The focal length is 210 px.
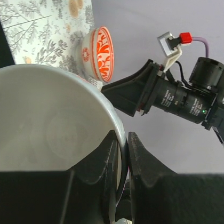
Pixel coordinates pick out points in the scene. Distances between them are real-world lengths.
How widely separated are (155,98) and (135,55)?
25.2cm

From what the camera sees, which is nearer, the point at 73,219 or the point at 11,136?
the point at 73,219

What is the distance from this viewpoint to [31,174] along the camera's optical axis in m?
0.035

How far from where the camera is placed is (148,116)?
2.194ft

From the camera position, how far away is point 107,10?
1.794 feet

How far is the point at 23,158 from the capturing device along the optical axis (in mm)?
176

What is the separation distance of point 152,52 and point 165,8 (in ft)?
0.372

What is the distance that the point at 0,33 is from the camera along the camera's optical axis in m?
0.161

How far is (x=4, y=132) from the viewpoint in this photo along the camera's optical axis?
171 millimetres

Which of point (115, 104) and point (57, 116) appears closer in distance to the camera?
point (57, 116)

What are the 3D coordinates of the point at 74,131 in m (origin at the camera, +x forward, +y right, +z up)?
(0.179, -0.031, -0.016)

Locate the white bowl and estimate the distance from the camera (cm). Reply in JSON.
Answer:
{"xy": [28, 125], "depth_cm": 17.6}

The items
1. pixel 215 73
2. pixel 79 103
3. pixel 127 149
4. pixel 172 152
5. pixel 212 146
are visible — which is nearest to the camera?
pixel 127 149

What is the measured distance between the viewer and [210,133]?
0.641 metres

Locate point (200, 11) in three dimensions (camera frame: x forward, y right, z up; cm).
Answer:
(49.6, 21.9, 24.6)

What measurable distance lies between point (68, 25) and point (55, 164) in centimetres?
31.1

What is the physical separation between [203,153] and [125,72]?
375 mm

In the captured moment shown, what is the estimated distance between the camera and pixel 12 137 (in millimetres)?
175
